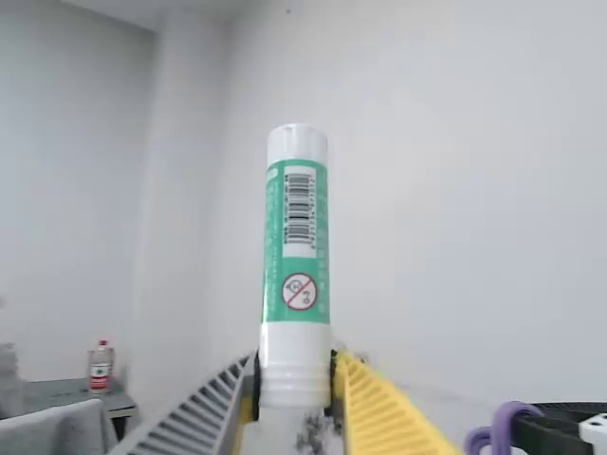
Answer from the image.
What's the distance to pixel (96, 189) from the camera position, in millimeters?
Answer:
1474 mm
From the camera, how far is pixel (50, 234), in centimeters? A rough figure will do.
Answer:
143 cm
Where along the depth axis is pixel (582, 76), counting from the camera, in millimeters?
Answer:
593 mm
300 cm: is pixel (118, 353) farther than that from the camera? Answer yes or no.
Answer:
no
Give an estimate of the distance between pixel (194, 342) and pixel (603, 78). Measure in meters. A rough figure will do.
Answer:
1.29 m
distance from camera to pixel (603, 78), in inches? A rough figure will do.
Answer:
22 in
